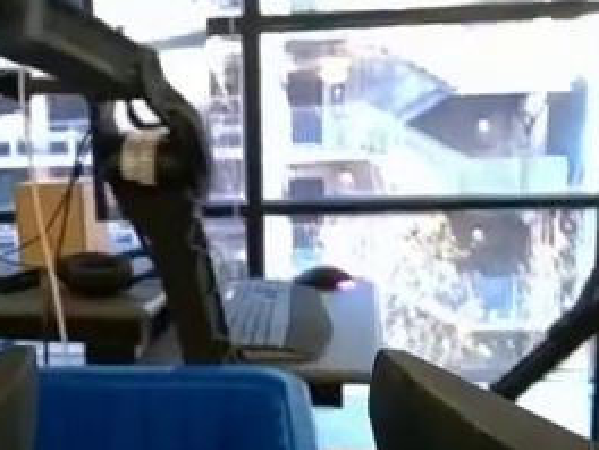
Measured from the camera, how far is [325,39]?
3.11 meters

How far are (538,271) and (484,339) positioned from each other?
0.37 m

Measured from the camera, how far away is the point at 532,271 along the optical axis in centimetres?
339.5

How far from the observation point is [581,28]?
126.20 inches

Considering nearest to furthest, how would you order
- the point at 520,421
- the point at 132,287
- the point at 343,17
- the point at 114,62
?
the point at 520,421 < the point at 114,62 < the point at 132,287 < the point at 343,17

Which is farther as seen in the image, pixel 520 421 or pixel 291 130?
pixel 291 130

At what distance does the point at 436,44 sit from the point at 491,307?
3.763ft

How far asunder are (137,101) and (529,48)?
290.8 centimetres

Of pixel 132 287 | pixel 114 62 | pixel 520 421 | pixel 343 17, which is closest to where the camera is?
pixel 520 421

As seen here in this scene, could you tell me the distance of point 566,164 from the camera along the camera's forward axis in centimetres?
330.2

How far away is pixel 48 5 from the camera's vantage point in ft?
1.39

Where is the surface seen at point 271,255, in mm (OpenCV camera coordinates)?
(-136, 135, 3250)

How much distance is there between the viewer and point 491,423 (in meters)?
0.08

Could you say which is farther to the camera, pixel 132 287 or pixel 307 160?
pixel 307 160

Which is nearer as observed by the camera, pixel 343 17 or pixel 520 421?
pixel 520 421

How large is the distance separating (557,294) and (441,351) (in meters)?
0.53

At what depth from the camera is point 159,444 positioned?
0.57m

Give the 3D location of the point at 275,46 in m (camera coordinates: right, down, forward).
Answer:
(-0.112, -0.729, 3.084)

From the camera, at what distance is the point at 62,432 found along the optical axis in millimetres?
575

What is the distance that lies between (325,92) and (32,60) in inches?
109.80

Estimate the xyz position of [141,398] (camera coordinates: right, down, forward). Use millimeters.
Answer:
(-126, 139, 571)

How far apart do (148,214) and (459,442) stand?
1.739ft

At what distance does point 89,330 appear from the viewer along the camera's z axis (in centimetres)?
109.5
